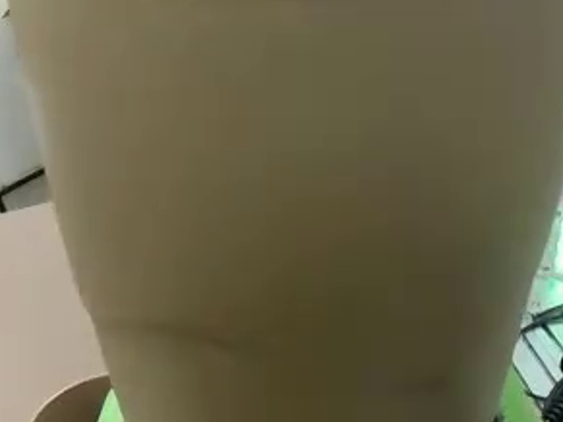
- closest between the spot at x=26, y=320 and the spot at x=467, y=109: spot at x=467, y=109
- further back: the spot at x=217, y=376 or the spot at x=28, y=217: spot at x=28, y=217
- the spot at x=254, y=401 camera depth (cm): 8.2
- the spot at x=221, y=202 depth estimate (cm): 6.6
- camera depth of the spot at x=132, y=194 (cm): 6.9
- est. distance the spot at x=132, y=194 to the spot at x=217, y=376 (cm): 2.5
